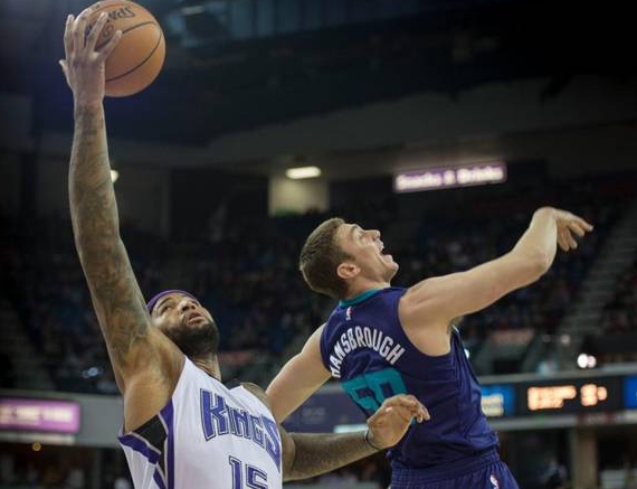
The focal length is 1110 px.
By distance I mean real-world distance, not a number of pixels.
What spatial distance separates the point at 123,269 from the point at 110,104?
89.2 feet

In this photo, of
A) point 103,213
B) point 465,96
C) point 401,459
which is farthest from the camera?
point 465,96

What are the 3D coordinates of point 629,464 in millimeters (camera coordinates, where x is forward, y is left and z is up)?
(22637, -6338, -4484)

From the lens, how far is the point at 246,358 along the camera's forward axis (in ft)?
75.0

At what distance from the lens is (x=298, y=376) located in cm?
499

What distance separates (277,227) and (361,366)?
2831 centimetres

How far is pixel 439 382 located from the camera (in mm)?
4461

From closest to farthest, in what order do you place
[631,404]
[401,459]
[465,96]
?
1. [401,459]
2. [631,404]
3. [465,96]

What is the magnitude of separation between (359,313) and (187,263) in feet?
89.8

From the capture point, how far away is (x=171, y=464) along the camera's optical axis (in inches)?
149

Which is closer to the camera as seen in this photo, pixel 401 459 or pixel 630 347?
pixel 401 459

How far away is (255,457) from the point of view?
3.99 m

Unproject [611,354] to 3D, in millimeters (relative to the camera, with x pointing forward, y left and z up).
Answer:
(21444, -5657, -2112)

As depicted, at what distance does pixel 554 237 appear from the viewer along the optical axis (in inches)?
170

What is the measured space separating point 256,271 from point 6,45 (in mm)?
9163

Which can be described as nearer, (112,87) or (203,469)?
(203,469)

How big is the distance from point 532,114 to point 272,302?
8569mm

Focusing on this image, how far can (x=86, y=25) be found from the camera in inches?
146

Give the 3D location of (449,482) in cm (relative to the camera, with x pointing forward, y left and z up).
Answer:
(452, -54, -97)

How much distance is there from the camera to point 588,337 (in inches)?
857

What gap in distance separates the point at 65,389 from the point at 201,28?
28.9 ft

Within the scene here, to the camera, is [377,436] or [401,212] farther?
[401,212]

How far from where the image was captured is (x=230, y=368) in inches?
898
